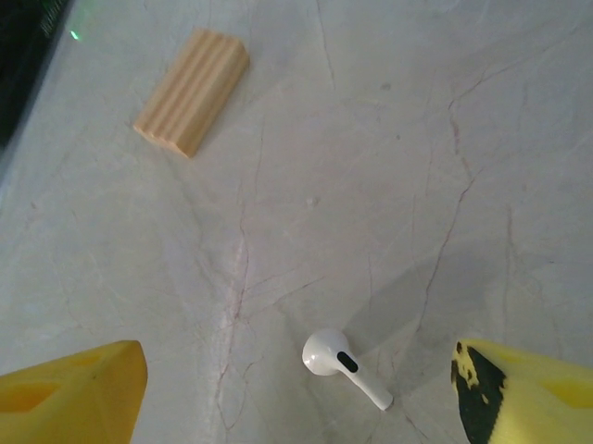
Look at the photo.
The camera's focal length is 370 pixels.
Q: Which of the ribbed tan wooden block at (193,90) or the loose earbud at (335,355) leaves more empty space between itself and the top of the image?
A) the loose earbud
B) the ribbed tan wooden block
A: A
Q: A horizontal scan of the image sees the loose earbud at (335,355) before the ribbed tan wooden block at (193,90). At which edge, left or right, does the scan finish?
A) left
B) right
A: A
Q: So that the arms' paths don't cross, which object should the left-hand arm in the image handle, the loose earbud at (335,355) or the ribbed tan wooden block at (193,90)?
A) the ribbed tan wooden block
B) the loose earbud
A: A
